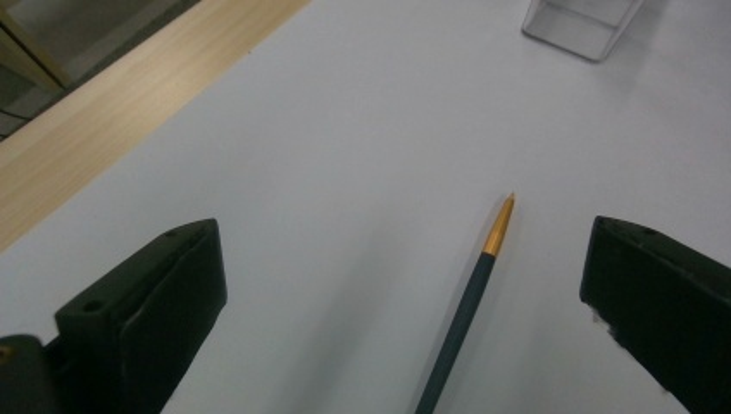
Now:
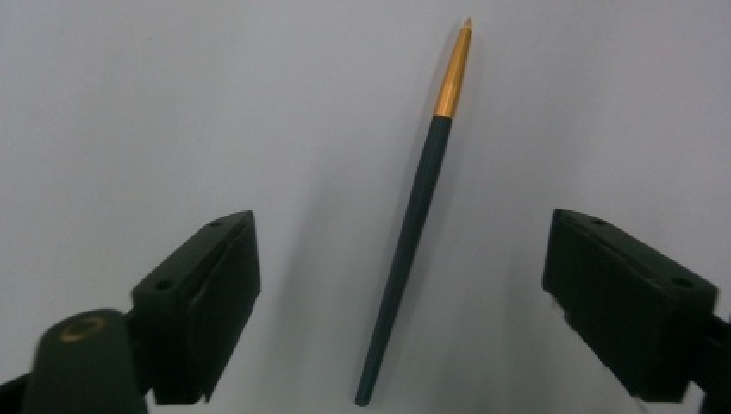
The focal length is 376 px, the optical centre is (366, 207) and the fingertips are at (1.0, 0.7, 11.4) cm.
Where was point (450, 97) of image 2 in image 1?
[496, 241]
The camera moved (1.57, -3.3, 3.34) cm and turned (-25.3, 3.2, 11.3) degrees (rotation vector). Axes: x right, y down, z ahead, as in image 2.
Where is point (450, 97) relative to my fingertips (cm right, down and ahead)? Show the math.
Same point in image 1: (496, 241)
Lens distortion: small
Corrected for the turn = (496, 241) rotated by (25.3, -3.2, -11.3) degrees = (469, 45)
Parallax in y = 45 - 97 = -52 px
Pixels from centre = 45 - 207 = -162 px
Depth = (focal length × move down - pixels from centre × move ahead) / parallax = (376 × (-3.3) - (-162) × 3.34) / (-52) = (-1240.8 - (-541.08)) / (-52) = -699.72 / (-52) = 13.5 cm
Right of the camera = (x - centre x) × depth / focal length = (450 - 366) × 13.5 / 376 = 3.0 cm
Down from the camera = (y - centre y) × depth / focal length = (97 - 207) × 13.5 / 376 = -3.9 cm
Offset = (right, down, depth) - fingertips = (3.0, -3.9, 13.5) - (1.0, 0.7, 11.4) = (2.0, -4.6, 2.1) cm
Would closing now pinch that exact spot? no
